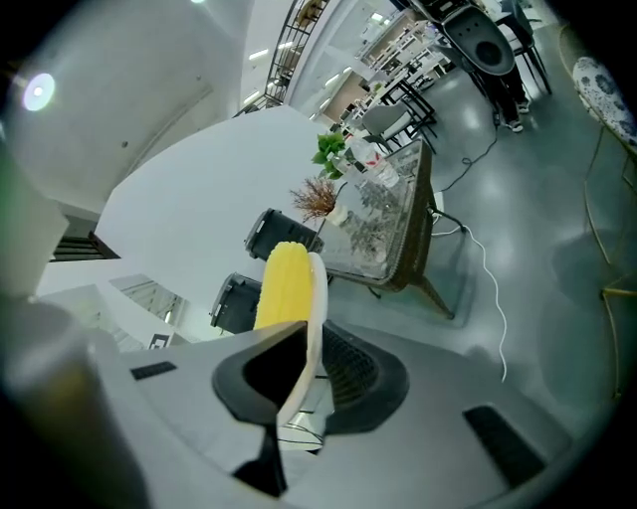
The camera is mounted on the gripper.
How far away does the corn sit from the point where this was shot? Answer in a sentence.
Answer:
Its depth is about 12.4 centimeters.
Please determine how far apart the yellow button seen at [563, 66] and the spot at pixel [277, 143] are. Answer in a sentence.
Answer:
There isn't a yellow button in this view.
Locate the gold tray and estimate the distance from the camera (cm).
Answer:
This photo doesn't show any gold tray.
